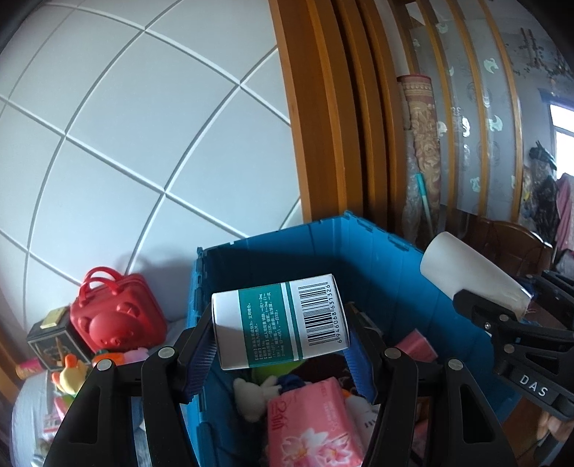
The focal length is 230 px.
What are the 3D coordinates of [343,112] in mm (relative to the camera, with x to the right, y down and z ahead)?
(182, -387, 639)

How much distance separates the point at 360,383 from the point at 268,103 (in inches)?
30.97

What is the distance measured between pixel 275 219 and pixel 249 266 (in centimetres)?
29.2

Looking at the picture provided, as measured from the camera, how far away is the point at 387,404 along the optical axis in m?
0.047

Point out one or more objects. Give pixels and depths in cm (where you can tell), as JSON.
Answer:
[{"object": "white quilted wall panel", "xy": [138, 144], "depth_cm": 52.8}, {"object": "red bear-shaped case", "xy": [118, 313], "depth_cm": 46.6}, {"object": "blue crate", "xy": [388, 276], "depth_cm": 44.3}, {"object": "white roll", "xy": [473, 273], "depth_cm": 11.9}, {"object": "dark box", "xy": [55, 339]}]

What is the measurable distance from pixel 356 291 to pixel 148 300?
589mm

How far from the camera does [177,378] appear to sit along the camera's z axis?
0.059 metres

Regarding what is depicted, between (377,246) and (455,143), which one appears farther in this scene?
(455,143)

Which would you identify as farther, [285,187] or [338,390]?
[285,187]

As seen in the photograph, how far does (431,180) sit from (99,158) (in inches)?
52.88

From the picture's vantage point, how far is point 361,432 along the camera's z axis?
152mm

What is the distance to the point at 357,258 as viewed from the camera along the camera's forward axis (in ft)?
1.816

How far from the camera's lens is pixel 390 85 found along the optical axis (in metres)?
0.698

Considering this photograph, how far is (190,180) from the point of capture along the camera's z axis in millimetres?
639

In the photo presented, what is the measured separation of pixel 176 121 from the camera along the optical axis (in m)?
0.564

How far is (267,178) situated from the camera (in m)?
0.751

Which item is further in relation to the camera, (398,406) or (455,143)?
(455,143)

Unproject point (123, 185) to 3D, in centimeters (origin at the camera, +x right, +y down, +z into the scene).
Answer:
(-48.4, -15.2, 54.0)
